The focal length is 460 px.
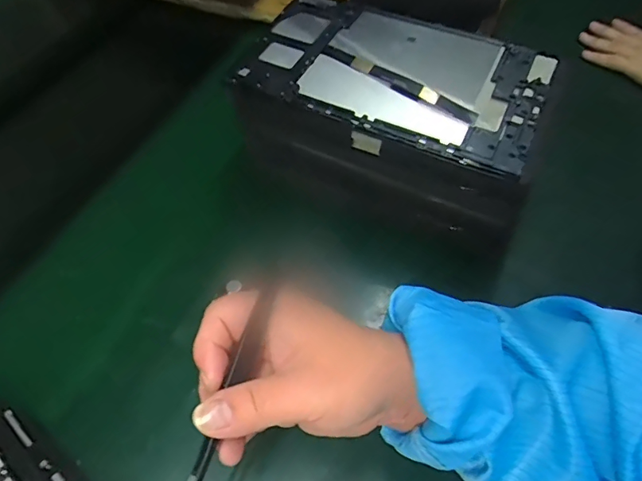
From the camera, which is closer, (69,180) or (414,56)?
(414,56)

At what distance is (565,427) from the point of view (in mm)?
242

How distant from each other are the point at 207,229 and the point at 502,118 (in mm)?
296

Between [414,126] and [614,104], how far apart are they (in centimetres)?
21.3

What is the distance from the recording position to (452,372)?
0.24 m

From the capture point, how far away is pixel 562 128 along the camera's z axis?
0.48 meters

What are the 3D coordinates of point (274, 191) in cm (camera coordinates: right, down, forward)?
(-4.4, -4.7, 43.8)

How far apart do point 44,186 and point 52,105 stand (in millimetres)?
115

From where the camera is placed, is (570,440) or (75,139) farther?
(75,139)

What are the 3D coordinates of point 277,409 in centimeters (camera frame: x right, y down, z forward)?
(-2.0, 7.8, 21.4)

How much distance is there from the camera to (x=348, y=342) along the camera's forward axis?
0.25 meters

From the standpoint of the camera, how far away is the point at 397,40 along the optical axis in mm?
395

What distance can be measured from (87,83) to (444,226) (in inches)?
21.69

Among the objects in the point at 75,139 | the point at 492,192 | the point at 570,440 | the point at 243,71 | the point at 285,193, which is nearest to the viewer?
the point at 570,440

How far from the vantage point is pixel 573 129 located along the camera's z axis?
0.49 meters

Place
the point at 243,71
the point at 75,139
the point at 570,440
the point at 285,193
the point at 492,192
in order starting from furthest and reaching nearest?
the point at 75,139 → the point at 285,193 → the point at 243,71 → the point at 492,192 → the point at 570,440

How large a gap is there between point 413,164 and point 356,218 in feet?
0.31

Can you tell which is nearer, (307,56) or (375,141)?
(375,141)

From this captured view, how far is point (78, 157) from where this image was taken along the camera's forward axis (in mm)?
664

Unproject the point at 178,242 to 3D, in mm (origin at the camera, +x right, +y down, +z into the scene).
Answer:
(-150, 2, 479)

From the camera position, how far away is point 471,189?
1.103 ft

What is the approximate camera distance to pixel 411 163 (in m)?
0.34

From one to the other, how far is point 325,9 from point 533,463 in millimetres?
379
